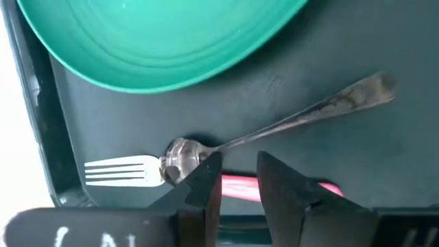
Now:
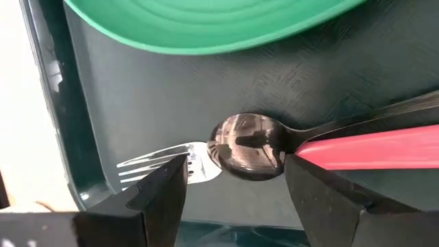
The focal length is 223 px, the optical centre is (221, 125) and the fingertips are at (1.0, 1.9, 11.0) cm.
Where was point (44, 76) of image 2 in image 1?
[27, 92]
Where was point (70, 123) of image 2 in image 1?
[51, 139]
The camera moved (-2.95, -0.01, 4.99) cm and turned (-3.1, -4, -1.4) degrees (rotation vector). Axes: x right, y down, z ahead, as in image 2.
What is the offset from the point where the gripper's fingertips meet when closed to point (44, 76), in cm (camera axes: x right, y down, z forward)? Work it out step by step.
In image 1: (27, 92)
Lens distortion: too large to triangulate
Depth by eye ≈ 17.5 cm
Right of the camera ≈ -14.1 cm
Down from the camera ≈ -3.9 cm
From the fingertips = (right, down, depth) - fingertips = (-14.1, -3.9, 17.5) - (1.0, 1.9, 11.0) = (-15.1, -5.8, 6.5) cm
If I closed now, would that point be between the fingertips? no
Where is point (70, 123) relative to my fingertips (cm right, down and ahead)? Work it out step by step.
In image 1: (51, 139)
Lens distortion: small
Without the rotation = (51, 139) rotated by (3.1, 4, 1.4) degrees = (74, 123)
Shift in x = 74 - 70 = 4 px, too small to triangulate
Depth by eye ≈ 18.3 cm
Right of the camera ≈ -12.6 cm
Down from the camera ≈ -0.2 cm
From the fingertips = (right, down, depth) - fingertips = (-12.6, -0.2, 18.3) - (1.0, 1.9, 11.0) = (-13.6, -2.1, 7.3) cm
If I closed now, would that point be between the fingertips? no
